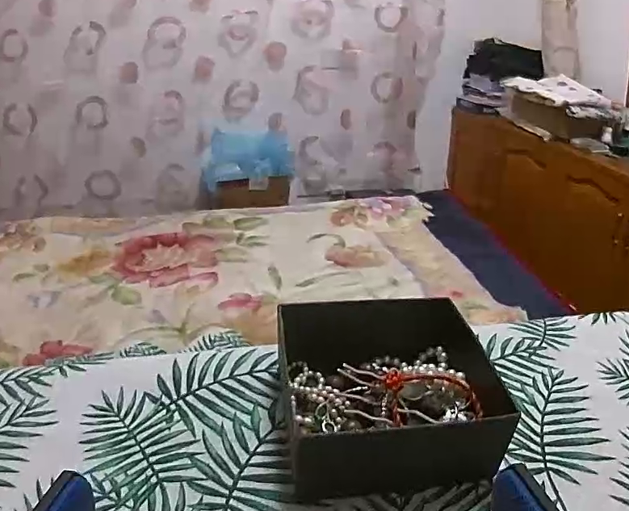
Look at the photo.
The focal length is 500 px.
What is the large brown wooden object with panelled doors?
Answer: It is a wooden cabinet.
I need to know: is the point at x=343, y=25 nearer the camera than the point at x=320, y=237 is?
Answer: No
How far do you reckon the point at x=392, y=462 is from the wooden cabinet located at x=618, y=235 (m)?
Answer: 1.48
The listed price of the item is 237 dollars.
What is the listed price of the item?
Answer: The listed price of the item is 237 dollars.
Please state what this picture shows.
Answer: The picture shows an open black box of beaded jewellery on a leaf-patterned cloth, with a floral-covered surface, a patterned curtain and a wooden cabinet behind it.
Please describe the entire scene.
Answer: An open black box containing beaded jewellery and a red cord rests on a white cloth printed with green leaves. Behind it lies a surface covered with a floral fabric, and a pale curtain with a circular pattern hangs at the back. A brown wooden cabinet with assorted items piled on top stands to the right.
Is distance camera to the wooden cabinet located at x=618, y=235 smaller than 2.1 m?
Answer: Yes
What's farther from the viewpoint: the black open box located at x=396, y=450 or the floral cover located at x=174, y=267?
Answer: floral cover
